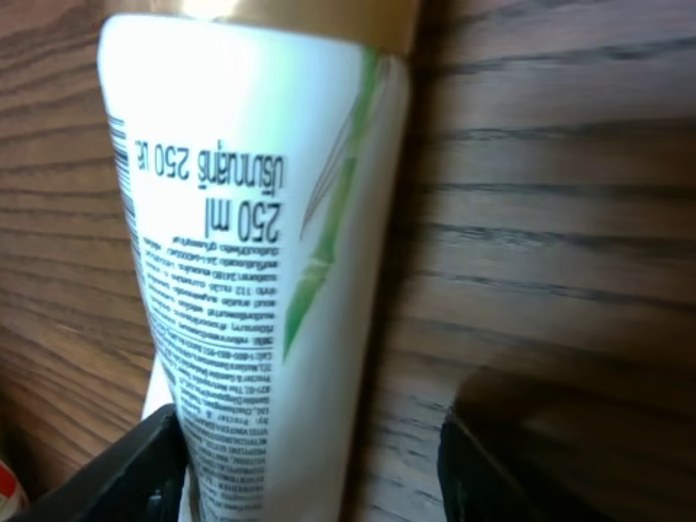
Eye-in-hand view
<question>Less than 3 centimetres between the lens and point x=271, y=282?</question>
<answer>no</answer>
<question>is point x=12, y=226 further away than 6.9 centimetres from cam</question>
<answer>yes</answer>
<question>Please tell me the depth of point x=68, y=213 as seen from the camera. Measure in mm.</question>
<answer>approx. 143 millimetres</answer>
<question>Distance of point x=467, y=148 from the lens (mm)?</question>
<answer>approx. 89 millimetres</answer>
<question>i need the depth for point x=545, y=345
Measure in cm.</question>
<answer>approx. 8.9 centimetres</answer>
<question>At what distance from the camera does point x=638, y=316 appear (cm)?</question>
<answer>approx. 8.2 centimetres</answer>
